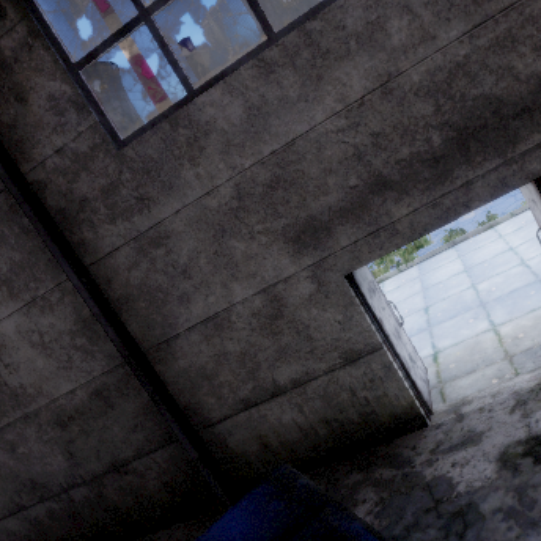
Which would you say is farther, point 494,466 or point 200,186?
point 200,186

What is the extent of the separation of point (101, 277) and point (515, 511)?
5.29 metres

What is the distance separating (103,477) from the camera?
7657 mm

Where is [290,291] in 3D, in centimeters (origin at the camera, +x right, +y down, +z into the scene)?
(26, 25, 610)

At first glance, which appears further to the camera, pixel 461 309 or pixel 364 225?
pixel 461 309

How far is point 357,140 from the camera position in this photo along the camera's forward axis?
5391mm

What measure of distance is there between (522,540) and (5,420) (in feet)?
23.0

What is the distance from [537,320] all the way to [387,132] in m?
3.91

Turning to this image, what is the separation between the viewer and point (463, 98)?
5.02 m

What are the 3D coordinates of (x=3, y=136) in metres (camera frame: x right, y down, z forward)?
(-3.26, -1.67, 6.34)

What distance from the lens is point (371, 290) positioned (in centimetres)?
667

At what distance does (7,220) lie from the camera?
264 inches

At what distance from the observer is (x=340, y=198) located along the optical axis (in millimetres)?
5625

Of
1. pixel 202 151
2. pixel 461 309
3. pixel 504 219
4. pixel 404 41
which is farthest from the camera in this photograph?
pixel 504 219

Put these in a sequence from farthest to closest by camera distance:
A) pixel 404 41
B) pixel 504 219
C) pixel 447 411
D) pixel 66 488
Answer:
pixel 504 219 → pixel 66 488 → pixel 447 411 → pixel 404 41

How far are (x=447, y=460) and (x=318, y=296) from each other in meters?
2.30

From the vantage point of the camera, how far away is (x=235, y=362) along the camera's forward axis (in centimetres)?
657

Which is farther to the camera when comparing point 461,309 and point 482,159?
point 461,309

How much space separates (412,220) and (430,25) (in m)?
2.00

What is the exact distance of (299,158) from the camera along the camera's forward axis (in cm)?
559

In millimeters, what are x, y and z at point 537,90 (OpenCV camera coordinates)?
(2681, -1810, 4848)

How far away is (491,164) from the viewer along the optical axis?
5150 millimetres

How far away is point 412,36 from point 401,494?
4.81m
